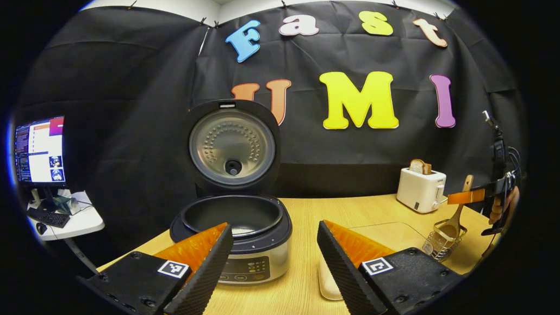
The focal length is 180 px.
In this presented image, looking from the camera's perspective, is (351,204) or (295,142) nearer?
(351,204)

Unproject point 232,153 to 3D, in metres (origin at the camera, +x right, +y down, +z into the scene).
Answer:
(-0.105, -0.009, 0.369)

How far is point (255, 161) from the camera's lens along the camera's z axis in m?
0.384

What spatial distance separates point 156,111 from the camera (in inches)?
27.04

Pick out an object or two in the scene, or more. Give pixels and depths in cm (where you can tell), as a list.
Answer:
- open rice cooker (264, 244): 20.4 cm
- lit monitor (39, 149)
- chopstick holder (442, 240)
- white wall (158, 1)
- small white side table (72, 222)

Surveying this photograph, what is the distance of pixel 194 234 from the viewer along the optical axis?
0.703ft

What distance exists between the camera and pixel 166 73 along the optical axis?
689 mm

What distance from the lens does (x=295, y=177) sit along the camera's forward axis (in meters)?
0.750

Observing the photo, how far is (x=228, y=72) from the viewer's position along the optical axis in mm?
818

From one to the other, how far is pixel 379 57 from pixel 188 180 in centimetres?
118.9

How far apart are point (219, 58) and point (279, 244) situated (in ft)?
3.483

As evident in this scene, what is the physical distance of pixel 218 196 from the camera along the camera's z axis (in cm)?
35.6

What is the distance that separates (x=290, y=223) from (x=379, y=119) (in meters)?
0.602

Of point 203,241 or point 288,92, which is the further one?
point 288,92

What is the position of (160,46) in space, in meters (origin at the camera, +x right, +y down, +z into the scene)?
(-0.680, -0.712, 0.597)

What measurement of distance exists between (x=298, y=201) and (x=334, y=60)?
2.392ft

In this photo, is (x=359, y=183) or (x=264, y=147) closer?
(x=264, y=147)

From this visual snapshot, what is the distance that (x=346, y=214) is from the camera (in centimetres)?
54.7
